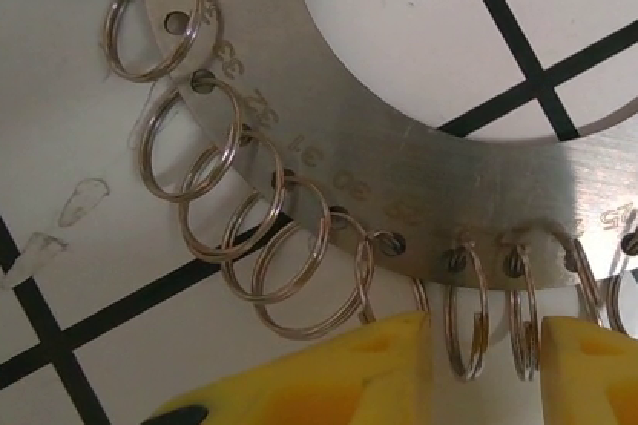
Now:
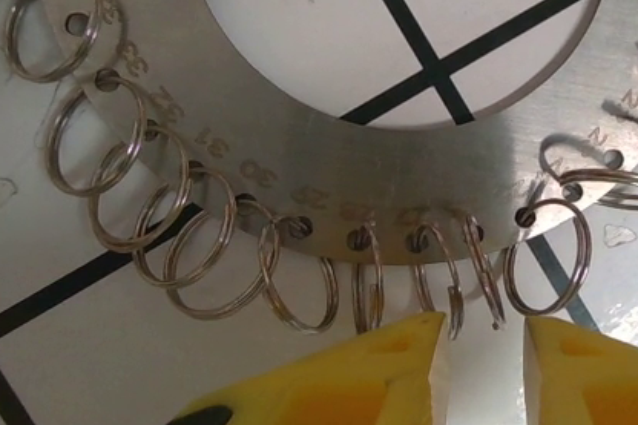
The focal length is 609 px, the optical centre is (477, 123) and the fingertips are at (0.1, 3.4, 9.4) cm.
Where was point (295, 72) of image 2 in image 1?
[392, 79]
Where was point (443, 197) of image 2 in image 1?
[545, 218]
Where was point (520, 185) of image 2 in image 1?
[627, 209]
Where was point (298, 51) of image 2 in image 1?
[396, 57]
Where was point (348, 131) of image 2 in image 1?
[446, 143]
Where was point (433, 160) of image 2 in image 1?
[534, 178]
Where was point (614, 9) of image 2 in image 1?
out of view
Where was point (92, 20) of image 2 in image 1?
[193, 20]
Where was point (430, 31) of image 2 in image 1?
[534, 39]
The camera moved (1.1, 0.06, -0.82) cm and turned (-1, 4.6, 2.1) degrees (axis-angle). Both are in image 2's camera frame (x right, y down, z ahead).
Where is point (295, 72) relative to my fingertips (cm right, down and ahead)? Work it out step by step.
Same point in image 1: (392, 79)
Lens distortion: small
Without the rotation = (392, 79) rotated by (1, -4.6, -2.1) degrees = (340, 72)
Shift in x = 340 - 295 = 45 px
Pixels from centre = 340 - 477 = -137 px
Depth = (focal length * move right - pixels from centre * move ahead) / shift = (609 * 1.1 - (-137) * (-0.82)) / 45 = (669.9 - 112.34) / 45 = 557.56 / 45 = 12.4 cm
Right of the camera = (x - centre x) * depth / focal length = (295 - 477) * 12.4 / 609 = -3.7 cm
Down from the camera = (y - centre y) * depth / focal length = (72 - 123) * 12.4 / 609 = -1.0 cm
Offset = (right, down, depth) - fingertips = (-3.7, -1.0, 12.4) - (0.1, 3.4, 9.4) = (-3.8, -4.4, 3.0) cm
Between the fingers? no
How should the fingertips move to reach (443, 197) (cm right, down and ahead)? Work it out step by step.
Same point in image 1: (545, 218)
Lens distortion: small
Without the rotation = (545, 218) rotated by (1, -4.6, -2.1) degrees = (499, 205)
Shift in x = 499 - 443 = 56 px
Pixels from centre = 499 - 477 = 22 px
Depth = (focal length * move right - pixels from centre * move ahead) / shift = (609 * 1.1 - 22 * (-0.82)) / 56 = (669.9 - (-18.04)) / 56 = 687.94 / 56 = 12.3 cm
Right of the camera = (x - centre x) * depth / focal length = (443 - 477) * 12.3 / 609 = -0.7 cm
Down from the camera = (y - centre y) * depth / focal length = (197 - 123) * 12.3 / 609 = 1.5 cm
Offset = (right, down, depth) - fingertips = (-0.7, 1.5, 12.3) - (0.1, 3.4, 9.4) = (-0.8, -1.9, 2.9) cm
Between the fingers? no
